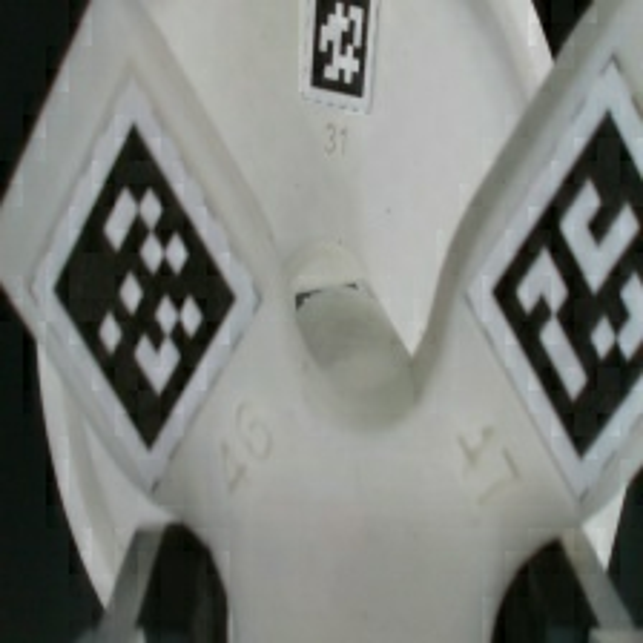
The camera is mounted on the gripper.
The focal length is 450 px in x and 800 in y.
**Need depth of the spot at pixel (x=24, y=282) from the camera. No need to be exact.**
6 centimetres

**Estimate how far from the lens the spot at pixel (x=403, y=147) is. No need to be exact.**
18 centimetres

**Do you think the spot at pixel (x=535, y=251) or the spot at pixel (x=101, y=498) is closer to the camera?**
the spot at pixel (x=535, y=251)

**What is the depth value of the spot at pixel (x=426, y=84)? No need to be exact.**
18 centimetres

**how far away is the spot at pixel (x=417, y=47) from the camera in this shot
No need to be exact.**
17 centimetres

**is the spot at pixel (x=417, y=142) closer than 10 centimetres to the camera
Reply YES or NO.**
NO

